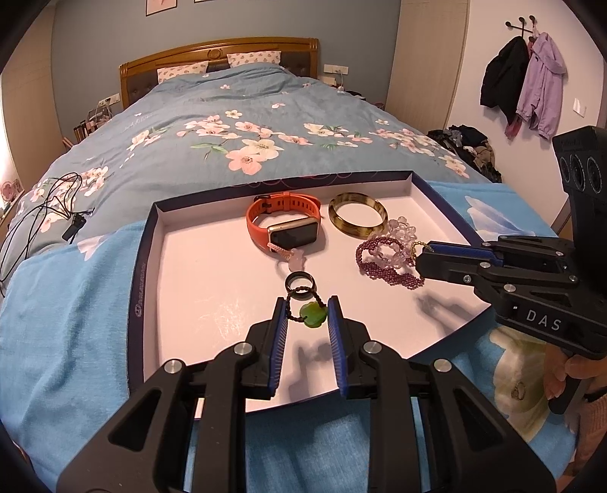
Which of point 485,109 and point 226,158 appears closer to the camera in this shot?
point 226,158

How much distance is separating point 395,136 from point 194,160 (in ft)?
2.176

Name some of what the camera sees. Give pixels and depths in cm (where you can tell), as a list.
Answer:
- amber bangle (357,214)
- light blue flowered blanket (68,303)
- orange watch (283,223): 18.2 cm
- pink charm (296,259): 18.3 cm
- black ring (300,283)
- green pendant (314,315): 12.5 cm

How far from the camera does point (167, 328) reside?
0.137 meters

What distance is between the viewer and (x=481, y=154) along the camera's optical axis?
45.04 inches

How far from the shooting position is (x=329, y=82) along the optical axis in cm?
187.9

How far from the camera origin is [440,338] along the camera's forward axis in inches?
5.80

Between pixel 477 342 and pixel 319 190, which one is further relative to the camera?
pixel 319 190

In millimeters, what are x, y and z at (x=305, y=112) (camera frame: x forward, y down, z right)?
(849, -537, -2)

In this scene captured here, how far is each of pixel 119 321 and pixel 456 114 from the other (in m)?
2.128

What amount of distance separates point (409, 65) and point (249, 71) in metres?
1.515

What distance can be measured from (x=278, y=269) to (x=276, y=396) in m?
0.097

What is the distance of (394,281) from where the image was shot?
18.1cm

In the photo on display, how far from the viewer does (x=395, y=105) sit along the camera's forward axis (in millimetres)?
2034

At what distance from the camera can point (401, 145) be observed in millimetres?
663

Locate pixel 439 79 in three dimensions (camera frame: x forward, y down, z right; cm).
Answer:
(136.3, -138.9, 112.0)

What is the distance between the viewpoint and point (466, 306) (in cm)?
16.6
